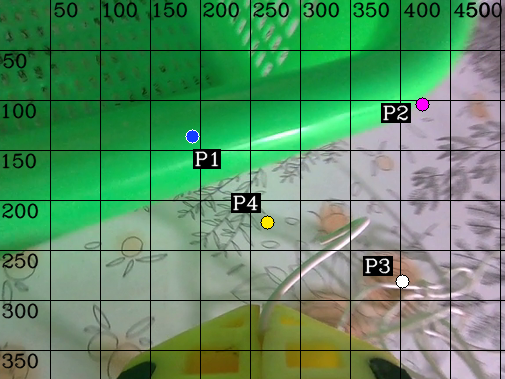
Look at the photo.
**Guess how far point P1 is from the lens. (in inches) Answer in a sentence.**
Relative to the camera, point P1 sits at a depth of 1.9 inches.

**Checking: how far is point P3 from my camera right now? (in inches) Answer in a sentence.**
From the lens, point P3 is about 6.1 inches away.

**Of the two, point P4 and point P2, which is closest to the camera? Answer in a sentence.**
Comparing how far point P4 and point P2 are from the camera, the nearer is point P4.

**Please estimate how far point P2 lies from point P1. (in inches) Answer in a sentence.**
The 3D distance between point P2 and point P1 comes to 7.8 inches.

